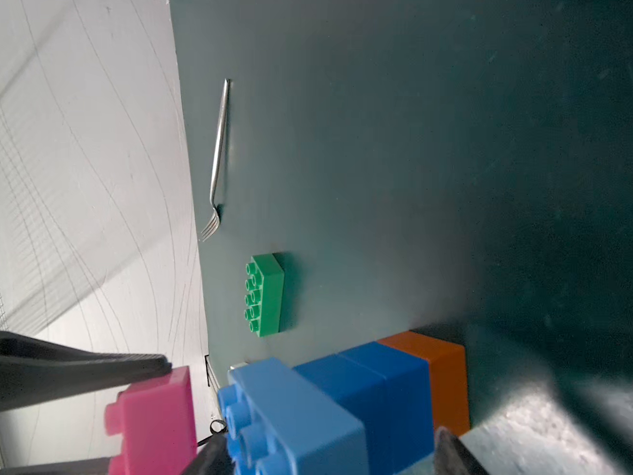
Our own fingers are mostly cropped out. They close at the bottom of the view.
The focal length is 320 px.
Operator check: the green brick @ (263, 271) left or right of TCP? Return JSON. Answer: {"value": "left"}
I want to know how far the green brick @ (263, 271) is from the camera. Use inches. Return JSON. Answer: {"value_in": 10.7}
